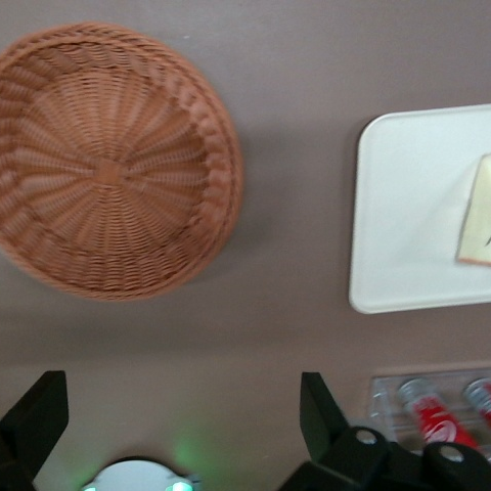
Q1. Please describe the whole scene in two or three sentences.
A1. A round woven basket sits empty on a grey-brown surface, with a white tray holding a pale cream item to its right. Two red and silver cylinders lie in a clear holder at the lower right. Black gripper fingers and a rounded white object with a green glow show along the bottom edge.

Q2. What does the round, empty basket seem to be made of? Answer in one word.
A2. Wicker

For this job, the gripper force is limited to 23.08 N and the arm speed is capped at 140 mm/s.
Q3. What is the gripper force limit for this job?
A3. 23.08 N

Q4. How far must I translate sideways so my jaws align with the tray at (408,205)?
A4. 25.5 centimeters to the right

